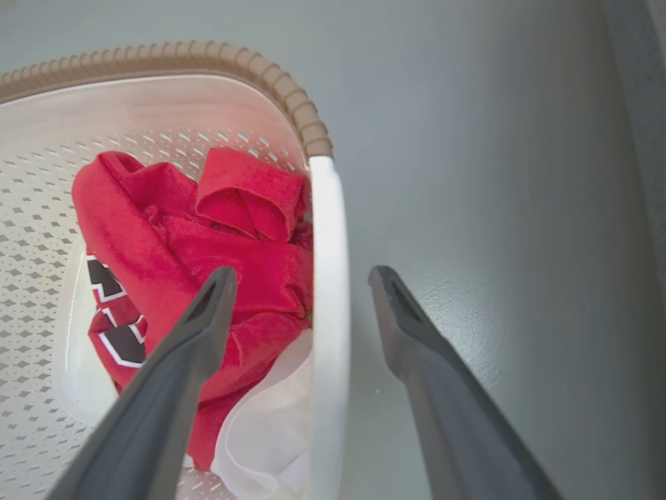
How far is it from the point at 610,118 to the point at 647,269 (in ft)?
0.28

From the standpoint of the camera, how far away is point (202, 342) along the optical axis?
0.08 meters

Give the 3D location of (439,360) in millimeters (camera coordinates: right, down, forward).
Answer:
(22, 23, 75)

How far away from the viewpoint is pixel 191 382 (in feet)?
0.25

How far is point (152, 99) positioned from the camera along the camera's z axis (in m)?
0.17

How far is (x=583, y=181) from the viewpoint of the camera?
8.70 inches

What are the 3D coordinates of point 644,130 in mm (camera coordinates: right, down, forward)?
(153, -59, 180)

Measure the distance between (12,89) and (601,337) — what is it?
35.5cm

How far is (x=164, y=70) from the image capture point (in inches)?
5.96

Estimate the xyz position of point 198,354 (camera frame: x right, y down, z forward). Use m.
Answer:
(-0.033, 0.026, 0.080)

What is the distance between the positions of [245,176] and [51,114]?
12.7 cm

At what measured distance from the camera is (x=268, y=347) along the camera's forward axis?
6.52 inches

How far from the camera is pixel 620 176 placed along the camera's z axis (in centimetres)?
20.0

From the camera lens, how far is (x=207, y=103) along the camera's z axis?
17.0 cm

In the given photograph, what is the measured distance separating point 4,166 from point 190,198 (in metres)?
0.15

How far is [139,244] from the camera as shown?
162 millimetres

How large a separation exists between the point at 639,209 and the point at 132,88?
27.3cm

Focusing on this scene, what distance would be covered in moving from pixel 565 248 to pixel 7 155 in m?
0.36
